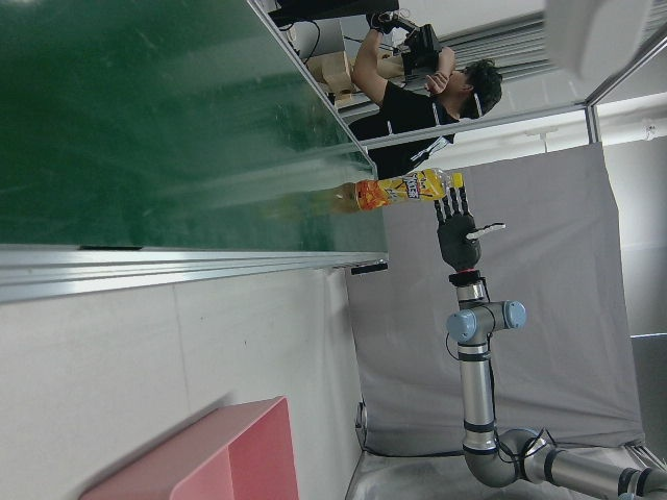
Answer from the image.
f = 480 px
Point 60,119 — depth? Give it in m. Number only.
0.20

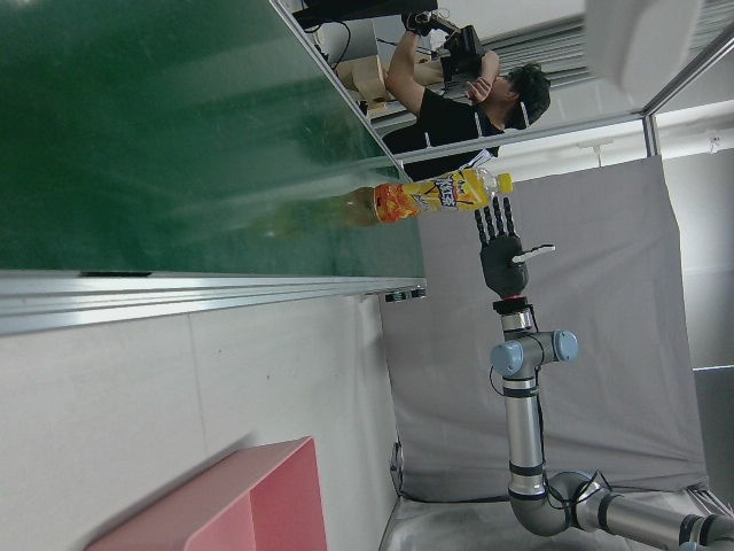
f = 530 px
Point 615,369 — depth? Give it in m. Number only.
1.64

